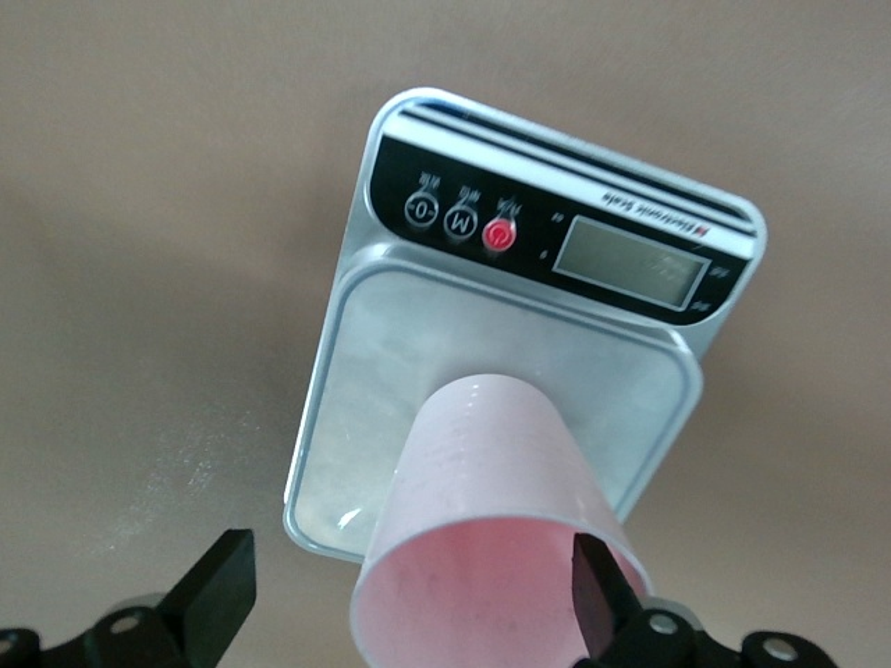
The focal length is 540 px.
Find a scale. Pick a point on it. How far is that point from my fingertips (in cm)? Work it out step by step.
Where the fingertips would meet: pixel (416, 544), depth ≈ 16.4 cm
Scale: pixel (364, 336), depth ≈ 20.3 cm
Forward = object depth − fingertip depth = 20.3 − 16.4 = 3.9 cm
Right of the fingertips ≈ -2.2 cm
Down from the fingertips ≈ -6.4 cm
Distance = √(forward² + right² + down²) = √(3.9² + (-2.2)² + (-6.4)²) = 7.8 cm
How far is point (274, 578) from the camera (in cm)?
31.1
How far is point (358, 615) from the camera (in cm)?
15.5
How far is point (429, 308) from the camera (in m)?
0.198
